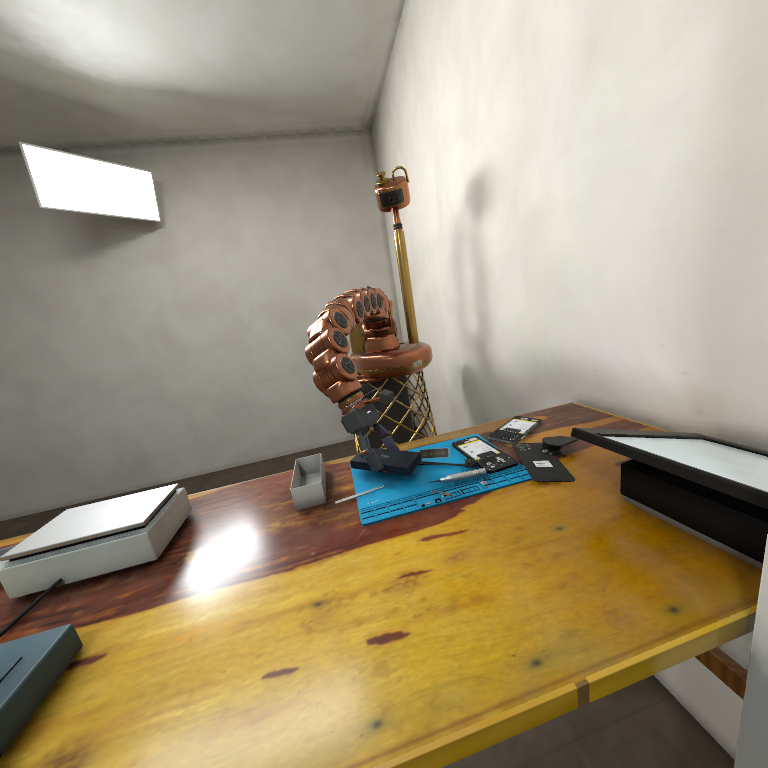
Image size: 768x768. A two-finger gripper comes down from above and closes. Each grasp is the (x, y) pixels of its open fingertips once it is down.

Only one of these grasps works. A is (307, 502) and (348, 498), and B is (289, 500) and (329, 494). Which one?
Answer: B

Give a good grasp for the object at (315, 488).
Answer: [[288, 506], [330, 492]]

